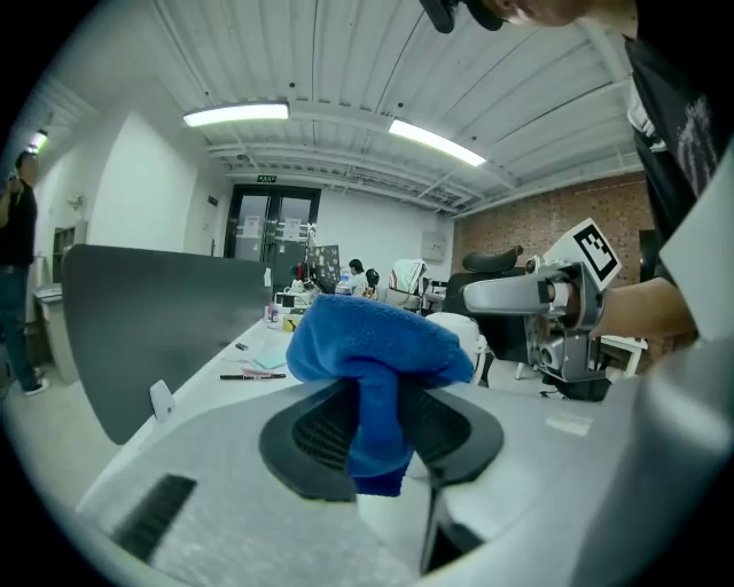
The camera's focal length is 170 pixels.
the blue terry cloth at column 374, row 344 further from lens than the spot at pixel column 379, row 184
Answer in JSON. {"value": false}
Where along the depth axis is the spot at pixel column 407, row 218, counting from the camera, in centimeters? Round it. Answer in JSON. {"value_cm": 368}
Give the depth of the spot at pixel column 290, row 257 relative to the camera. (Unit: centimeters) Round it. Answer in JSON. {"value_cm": 328}
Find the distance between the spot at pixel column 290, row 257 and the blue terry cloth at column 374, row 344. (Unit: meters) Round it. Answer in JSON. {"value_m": 3.65}
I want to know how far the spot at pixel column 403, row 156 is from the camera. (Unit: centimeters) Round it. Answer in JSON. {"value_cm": 231}
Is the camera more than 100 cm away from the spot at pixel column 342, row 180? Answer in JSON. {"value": true}
